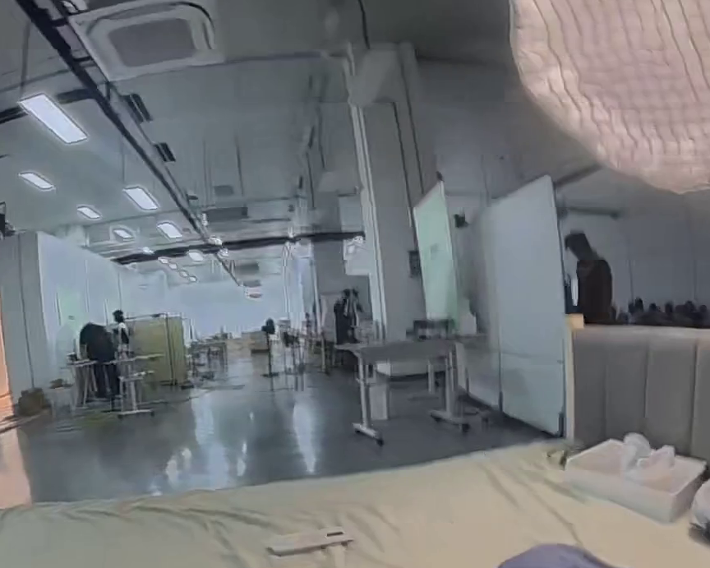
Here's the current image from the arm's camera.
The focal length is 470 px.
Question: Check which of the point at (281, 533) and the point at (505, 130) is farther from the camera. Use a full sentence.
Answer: Looking at the point at (281, 533) and the point at (505, 130), the one further back is the point at (505, 130).

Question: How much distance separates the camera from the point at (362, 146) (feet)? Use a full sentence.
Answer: The distance between the lens and the point at (362, 146) is 22.4 ft.

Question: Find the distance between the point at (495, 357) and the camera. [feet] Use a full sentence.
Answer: The z-distance from the camera to the point at (495, 357) is 13.5 ft.

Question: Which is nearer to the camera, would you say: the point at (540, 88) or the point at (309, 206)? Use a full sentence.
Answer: Checking the point at (540, 88) against the point at (309, 206), the one with less depth is the point at (540, 88).

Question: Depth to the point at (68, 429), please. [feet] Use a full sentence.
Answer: The depth of the point at (68, 429) is 14.8 ft.

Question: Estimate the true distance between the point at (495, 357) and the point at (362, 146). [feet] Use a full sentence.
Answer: The direct distance between the point at (495, 357) and the point at (362, 146) works out to 12.9 ft.

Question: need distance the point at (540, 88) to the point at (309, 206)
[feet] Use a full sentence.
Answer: A straight line from the point at (540, 88) to the point at (309, 206) would be 21.9 ft long.

